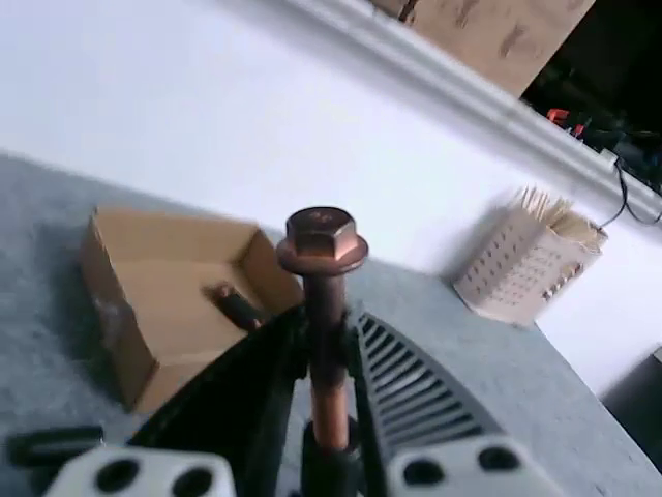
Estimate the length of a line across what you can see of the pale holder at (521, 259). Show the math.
Actual size ≈ 16.1 cm
Opposite edges: (488, 317), (555, 232)
Size in the image = sqrt((555 - 488)^2 + (317 - 232)^2) = 108 px
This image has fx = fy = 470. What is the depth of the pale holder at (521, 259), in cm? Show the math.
Depth = focal length * actual size / size in the image = 470 * 16.1 / 108 = 70.1 cm
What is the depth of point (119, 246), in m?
0.380
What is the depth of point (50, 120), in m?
0.415
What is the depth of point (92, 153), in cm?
44.5
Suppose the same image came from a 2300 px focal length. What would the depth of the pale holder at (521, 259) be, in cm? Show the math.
Depth = focal length * actual size / size in the image = 2300 * 16.1 / 108 = 342.9 cm
